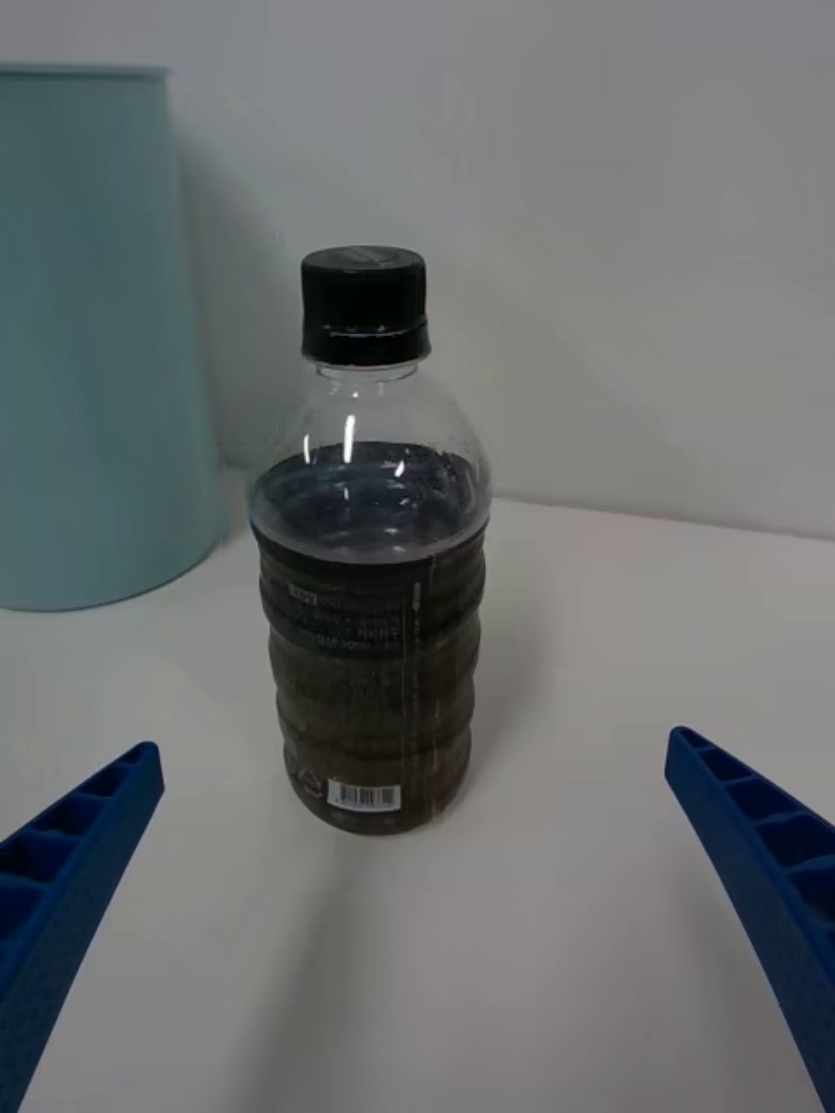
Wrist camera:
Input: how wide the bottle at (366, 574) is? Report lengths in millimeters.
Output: 60 mm
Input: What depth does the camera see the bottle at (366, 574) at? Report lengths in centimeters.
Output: 16.8 cm
